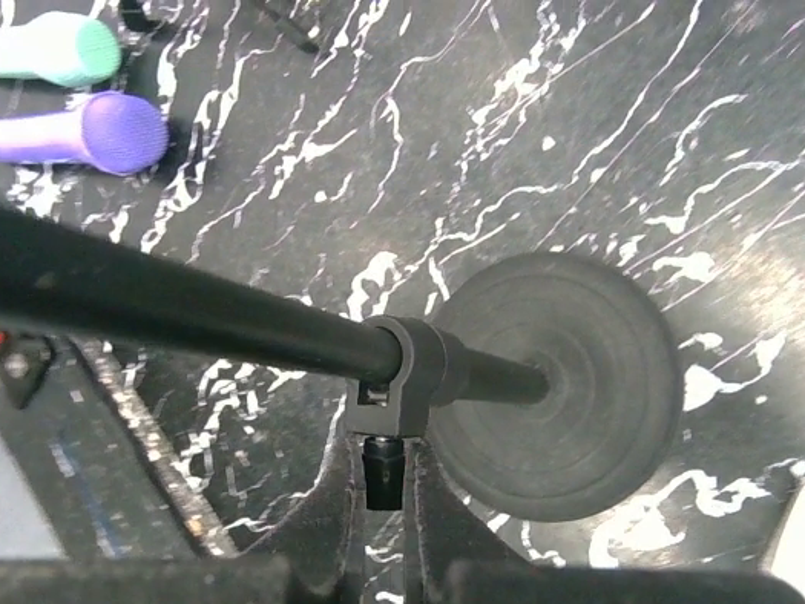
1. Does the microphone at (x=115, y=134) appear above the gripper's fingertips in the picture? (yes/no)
Yes.
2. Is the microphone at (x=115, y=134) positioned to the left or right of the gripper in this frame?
Looks like left.
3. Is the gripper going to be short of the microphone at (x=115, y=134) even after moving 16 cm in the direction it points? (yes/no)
Yes
